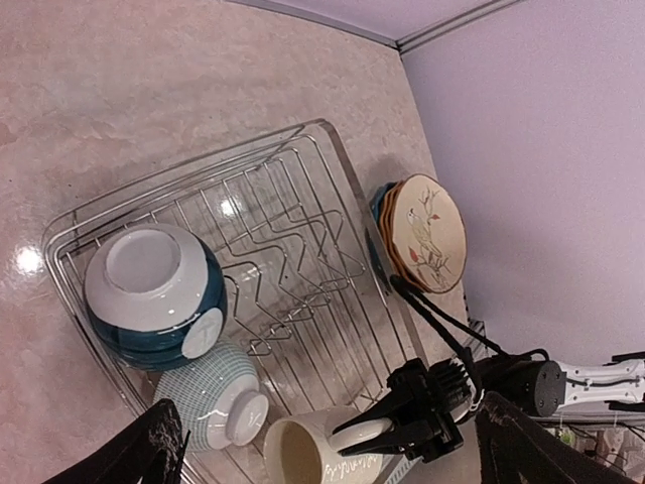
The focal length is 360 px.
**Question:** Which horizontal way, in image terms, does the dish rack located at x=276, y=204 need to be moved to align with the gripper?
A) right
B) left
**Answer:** A

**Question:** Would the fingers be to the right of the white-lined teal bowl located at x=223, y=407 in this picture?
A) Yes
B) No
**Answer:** A

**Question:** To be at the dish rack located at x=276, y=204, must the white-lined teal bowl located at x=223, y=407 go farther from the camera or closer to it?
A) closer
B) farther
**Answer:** B

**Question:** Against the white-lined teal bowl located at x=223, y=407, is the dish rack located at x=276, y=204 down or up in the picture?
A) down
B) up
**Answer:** B

